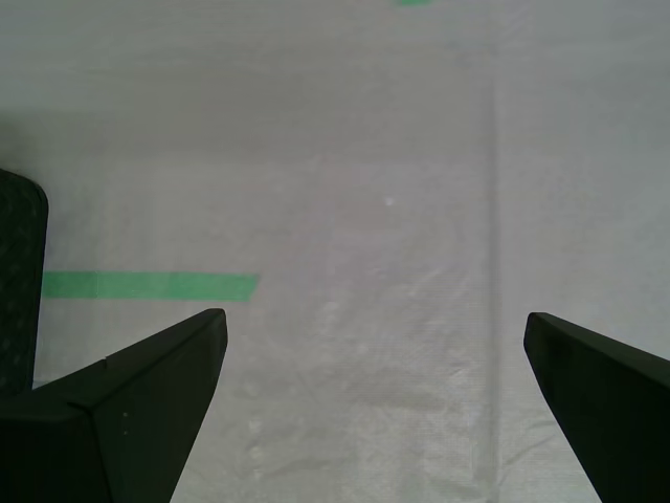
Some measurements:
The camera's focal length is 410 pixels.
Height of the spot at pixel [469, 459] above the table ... 0 millimetres
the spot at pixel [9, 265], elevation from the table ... 29 millimetres
